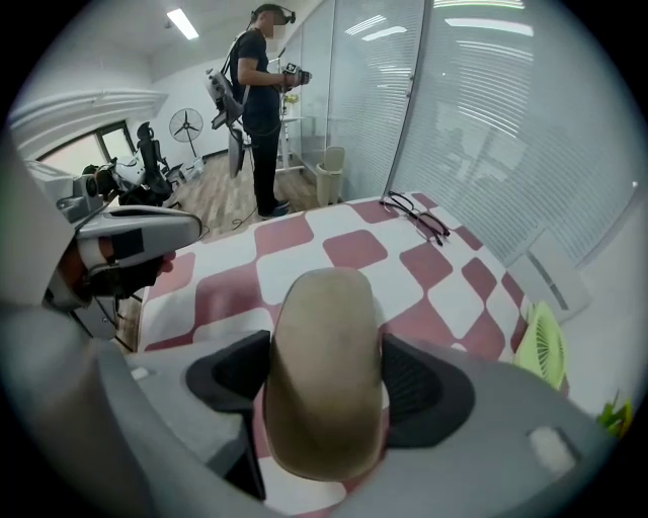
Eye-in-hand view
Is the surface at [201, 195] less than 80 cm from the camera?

No.

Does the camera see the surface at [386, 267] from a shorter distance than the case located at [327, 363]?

No.

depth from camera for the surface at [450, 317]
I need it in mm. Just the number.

148

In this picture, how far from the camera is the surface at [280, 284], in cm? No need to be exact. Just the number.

17

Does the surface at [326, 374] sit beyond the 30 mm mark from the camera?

Yes.

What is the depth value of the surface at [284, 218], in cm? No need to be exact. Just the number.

24

